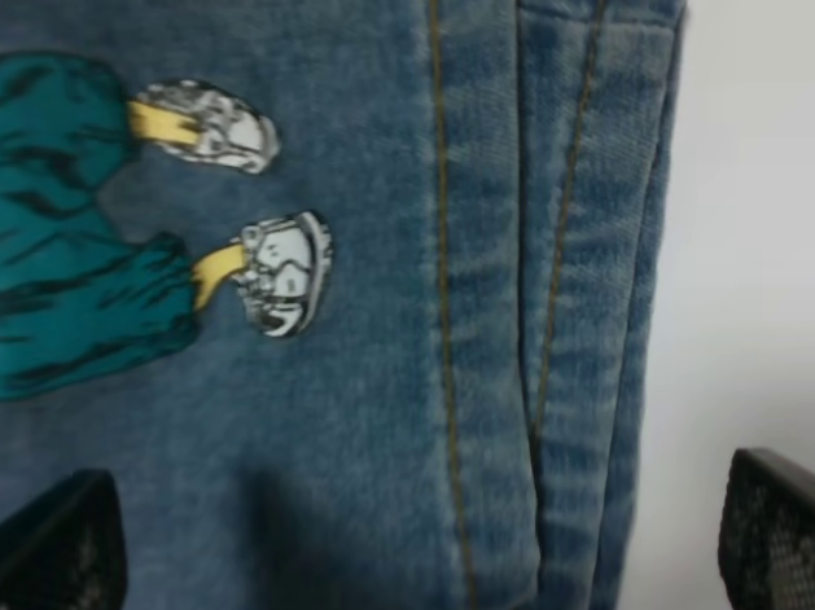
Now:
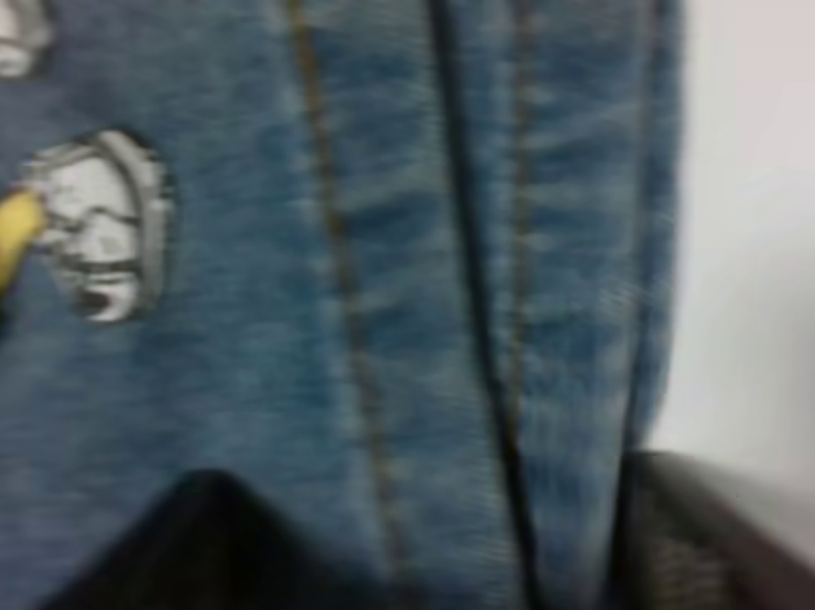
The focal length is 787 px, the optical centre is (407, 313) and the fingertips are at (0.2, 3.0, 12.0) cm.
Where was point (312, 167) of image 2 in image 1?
[436, 245]
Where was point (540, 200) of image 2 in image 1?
[571, 274]
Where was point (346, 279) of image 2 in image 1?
[447, 317]
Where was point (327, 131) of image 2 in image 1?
[449, 223]
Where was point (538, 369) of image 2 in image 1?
[559, 384]
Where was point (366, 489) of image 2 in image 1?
[442, 460]
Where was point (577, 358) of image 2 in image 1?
[585, 376]
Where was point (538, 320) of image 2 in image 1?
[560, 352]
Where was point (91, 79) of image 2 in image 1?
[299, 179]
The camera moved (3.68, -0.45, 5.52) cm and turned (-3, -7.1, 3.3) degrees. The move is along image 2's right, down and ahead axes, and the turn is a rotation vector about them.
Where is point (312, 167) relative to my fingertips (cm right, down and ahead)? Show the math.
Same point in image 1: (436, 245)
Lens distortion: small
With the camera's turn undone = (436, 245) rotated by (3, 7.1, -3.3) degrees = (530, 198)
Parallax in x = 530 - 312 = 218 px
Pixels from centre = 530 - 407 = 123 px
Depth = (focal length * move right - pixels from centre * move ahead) / parallax = (787 * 3.68 - 123 * 5.52) / 218 = (2896.16 - 678.96) / 218 = 2217.2 / 218 = 10.2 cm
Right of the camera = (x - centre x) * depth / focal length = (312 - 407) * 10.2 / 787 = -1.2 cm
Down from the camera = (y - centre y) * depth / focal length = (167 - 313) * 10.2 / 787 = -1.9 cm
From the fingertips = (right, down, depth) - fingertips = (-1.2, -1.9, 10.2) - (0.2, 3.0, 12.0) = (-1.4, -4.9, -1.8) cm
Between the fingers? no
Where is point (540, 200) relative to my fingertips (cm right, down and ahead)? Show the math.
Same point in image 1: (571, 274)
Lens distortion: small
With the camera's turn undone = (571, 274) rotated by (3, 7.1, -3.3) degrees = (673, 218)
Parallax in x = 673 - 540 = 133 px
Pixels from centre = 673 - 407 = 266 px
Depth = (focal length * move right - pixels from centre * move ahead) / parallax = (787 * 3.68 - 266 * 5.52) / 133 = (2896.16 - 1468.32) / 133 = 1427.84 / 133 = 10.7 cm
Right of the camera = (x - centre x) * depth / focal length = (540 - 407) * 10.7 / 787 = 1.8 cm
Down from the camera = (y - centre y) * depth / focal length = (200 - 313) * 10.7 / 787 = -1.5 cm
From the fingertips = (right, down, depth) - fingertips = (1.8, -1.5, 10.7) - (0.2, 3.0, 12.0) = (1.6, -4.5, -1.3) cm
Between the fingers? no
